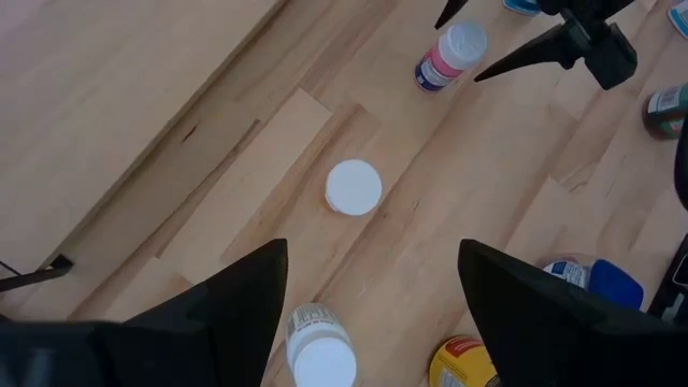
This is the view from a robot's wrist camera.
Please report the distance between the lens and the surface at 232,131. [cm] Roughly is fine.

33cm.

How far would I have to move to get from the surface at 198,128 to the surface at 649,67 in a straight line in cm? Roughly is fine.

54cm.

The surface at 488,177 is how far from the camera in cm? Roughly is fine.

38cm.

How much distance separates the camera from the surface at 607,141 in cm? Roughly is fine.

41cm.

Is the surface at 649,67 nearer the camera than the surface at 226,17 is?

Nope.

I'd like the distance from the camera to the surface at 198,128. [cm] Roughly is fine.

32cm.

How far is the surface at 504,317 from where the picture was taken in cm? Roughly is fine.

8cm.

